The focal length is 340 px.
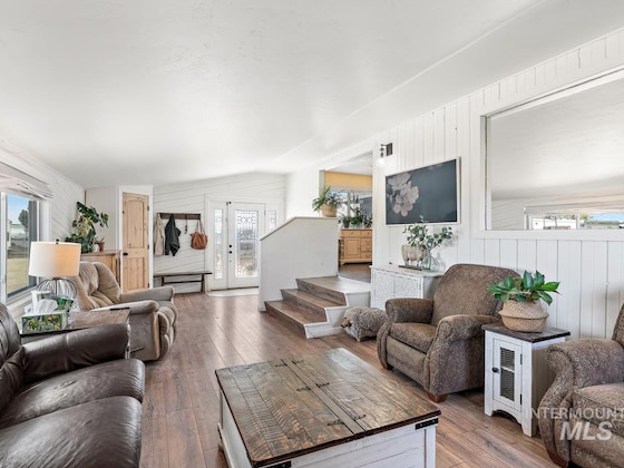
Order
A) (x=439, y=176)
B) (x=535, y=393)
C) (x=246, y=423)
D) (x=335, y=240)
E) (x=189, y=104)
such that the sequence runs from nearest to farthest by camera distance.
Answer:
1. (x=246, y=423)
2. (x=535, y=393)
3. (x=189, y=104)
4. (x=439, y=176)
5. (x=335, y=240)

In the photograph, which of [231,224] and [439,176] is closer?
[439,176]

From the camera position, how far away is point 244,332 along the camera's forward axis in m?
4.25

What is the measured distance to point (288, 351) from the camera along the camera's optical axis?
360cm

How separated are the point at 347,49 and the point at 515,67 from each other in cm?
152

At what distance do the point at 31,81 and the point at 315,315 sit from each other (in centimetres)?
362

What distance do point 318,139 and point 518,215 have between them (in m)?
2.74

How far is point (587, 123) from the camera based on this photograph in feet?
9.10

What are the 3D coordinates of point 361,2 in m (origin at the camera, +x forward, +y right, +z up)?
(1.74, 0.25, 1.18)

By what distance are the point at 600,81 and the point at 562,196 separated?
947mm

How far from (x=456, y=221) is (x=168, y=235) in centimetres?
554

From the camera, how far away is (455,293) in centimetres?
303

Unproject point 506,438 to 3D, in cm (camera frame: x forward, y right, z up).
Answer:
(210, 117, -124)

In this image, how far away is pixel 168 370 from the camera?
304 centimetres

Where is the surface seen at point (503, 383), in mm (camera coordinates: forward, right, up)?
(2315, 1270, -1001)

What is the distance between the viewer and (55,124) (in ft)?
8.23

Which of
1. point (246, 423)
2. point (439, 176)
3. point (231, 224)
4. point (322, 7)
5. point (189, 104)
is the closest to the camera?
point (246, 423)

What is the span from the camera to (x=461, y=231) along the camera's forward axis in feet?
11.6

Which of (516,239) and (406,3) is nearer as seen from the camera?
(406,3)

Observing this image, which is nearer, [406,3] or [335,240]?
[406,3]

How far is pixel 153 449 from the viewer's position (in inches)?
75.3

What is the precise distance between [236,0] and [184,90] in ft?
3.34

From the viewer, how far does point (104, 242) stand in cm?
546
